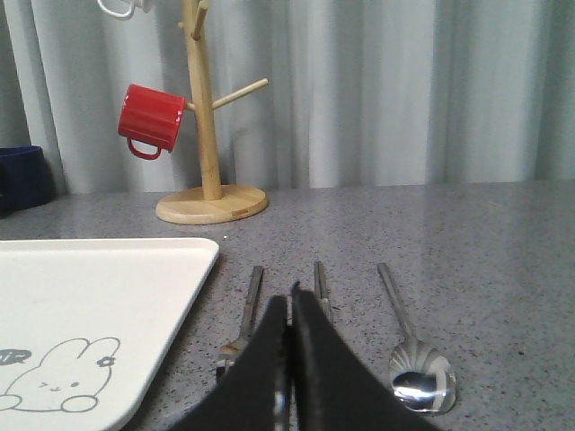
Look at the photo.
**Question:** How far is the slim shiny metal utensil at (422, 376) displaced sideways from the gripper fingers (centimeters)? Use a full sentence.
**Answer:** Laterally, the slim shiny metal utensil at (422, 376) lies away from the gripper tips by 7.5 cm to the right.

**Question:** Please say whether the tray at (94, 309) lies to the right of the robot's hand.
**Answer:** No

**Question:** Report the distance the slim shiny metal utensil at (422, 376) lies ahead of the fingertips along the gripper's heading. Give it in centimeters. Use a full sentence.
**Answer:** Along the gripper's pointing direction, the slim shiny metal utensil at (422, 376) lies ahead of the fingertips by 10.6 cm.

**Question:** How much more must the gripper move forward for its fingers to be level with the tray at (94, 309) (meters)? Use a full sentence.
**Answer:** Looking down the gripper's axis, the fingertips are behind the tray at (94, 309) by 0.205 m.

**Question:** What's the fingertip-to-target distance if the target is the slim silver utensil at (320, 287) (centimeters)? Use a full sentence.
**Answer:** The gap from the gripper tips to the slim silver utensil at (320, 287) is around 26.2 cm.

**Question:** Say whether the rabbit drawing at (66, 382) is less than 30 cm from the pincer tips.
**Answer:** Yes

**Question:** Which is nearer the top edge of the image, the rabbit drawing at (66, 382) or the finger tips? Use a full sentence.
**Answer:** The finger tips are closer to the top edge than the rabbit drawing at (66, 382).

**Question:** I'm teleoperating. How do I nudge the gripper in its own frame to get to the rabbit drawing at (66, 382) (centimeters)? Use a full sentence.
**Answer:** The hand-frame displacement from the fingertips to the rabbit drawing at (66, 382) is 13.7 cm to the left, 12.6 cm down and 11.8 cm forward.

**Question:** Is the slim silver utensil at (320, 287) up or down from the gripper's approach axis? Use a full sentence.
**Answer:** To aim directly at the slim silver utensil at (320, 287), the end effector must shift, in its own frame, down.

